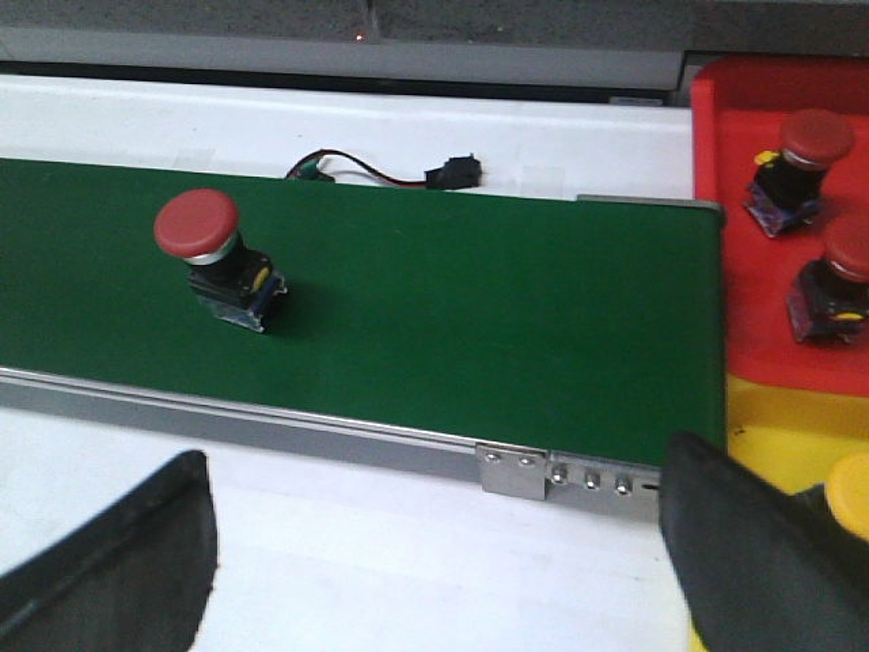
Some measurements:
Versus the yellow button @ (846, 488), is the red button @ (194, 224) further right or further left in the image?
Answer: Left.
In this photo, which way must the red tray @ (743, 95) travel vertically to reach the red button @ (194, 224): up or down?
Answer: Down.
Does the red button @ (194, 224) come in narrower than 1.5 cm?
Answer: No.
